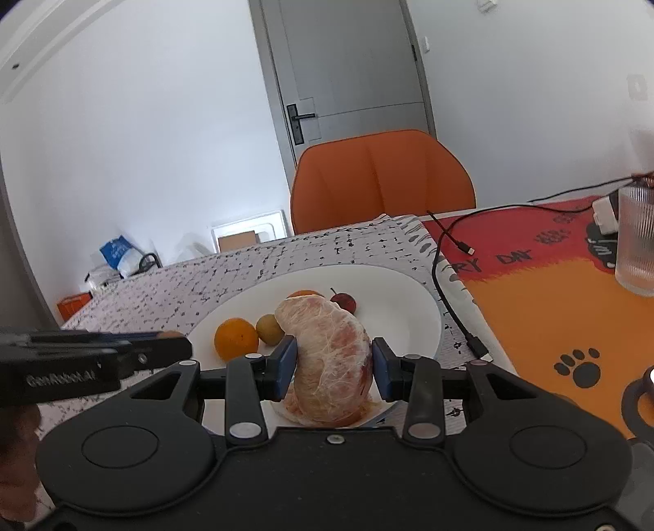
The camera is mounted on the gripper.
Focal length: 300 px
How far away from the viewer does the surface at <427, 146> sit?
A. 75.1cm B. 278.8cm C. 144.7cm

A

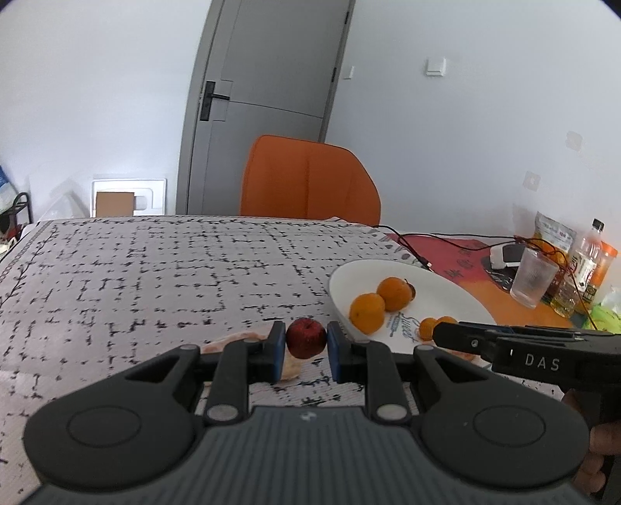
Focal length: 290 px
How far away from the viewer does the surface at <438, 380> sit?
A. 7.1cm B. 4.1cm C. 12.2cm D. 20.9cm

A

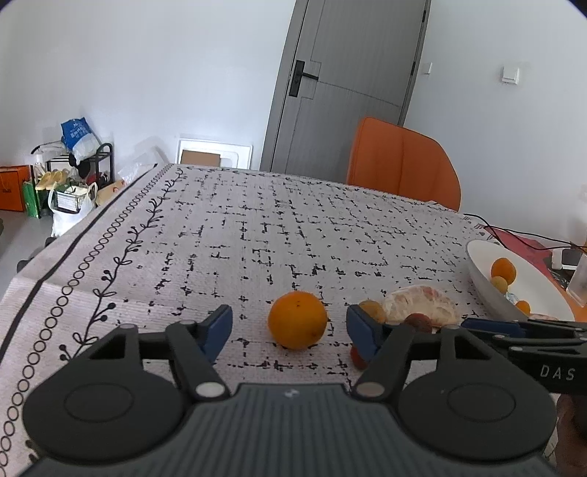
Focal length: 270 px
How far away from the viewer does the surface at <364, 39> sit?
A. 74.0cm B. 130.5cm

B

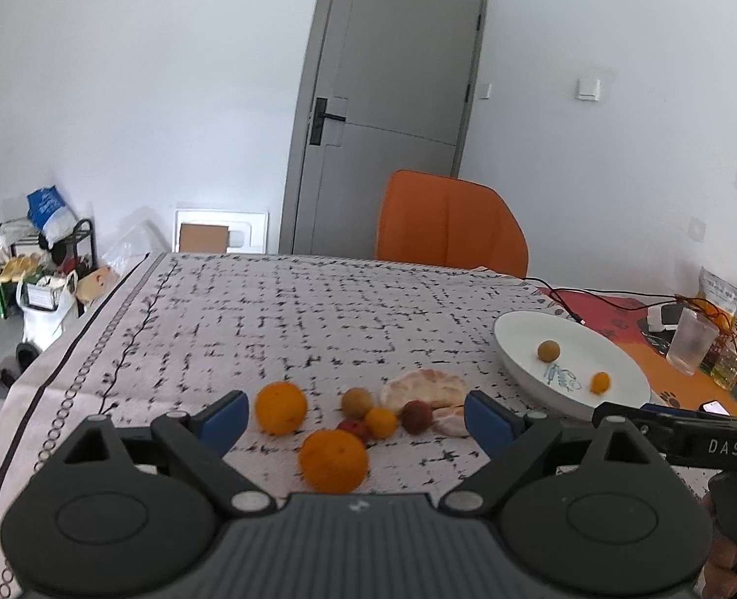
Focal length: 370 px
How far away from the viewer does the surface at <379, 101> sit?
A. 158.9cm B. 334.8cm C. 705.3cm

A

